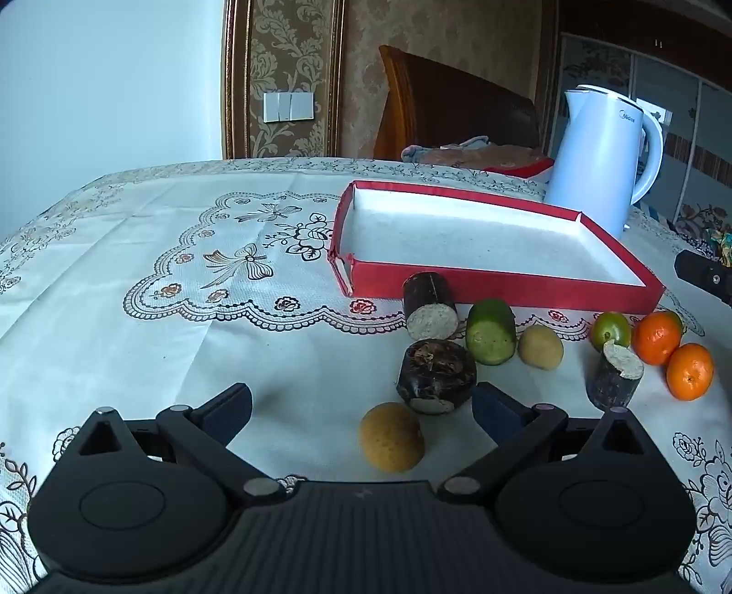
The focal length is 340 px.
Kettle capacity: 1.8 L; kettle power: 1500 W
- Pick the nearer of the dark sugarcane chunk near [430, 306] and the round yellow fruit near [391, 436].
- the round yellow fruit
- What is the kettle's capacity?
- The kettle's capacity is 1.8 L.
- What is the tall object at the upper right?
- It is a pale blue electric kettle.
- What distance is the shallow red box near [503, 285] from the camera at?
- 23.2 centimeters
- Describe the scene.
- A black two-fingered gripper faces a table covered with a pale, patterned cloth. On it are small round fruits, dark cut stalk pieces, a green cucumber-like piece and a shallow red-edged box with a white inside. A pale blue kettle stands behind the box, and a wooden headboard is visible in the background.
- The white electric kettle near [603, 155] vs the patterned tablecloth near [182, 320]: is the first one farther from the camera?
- yes
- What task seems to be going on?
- The gripper seems to be about to pick up produce from the table, perhaps to put it in the box.
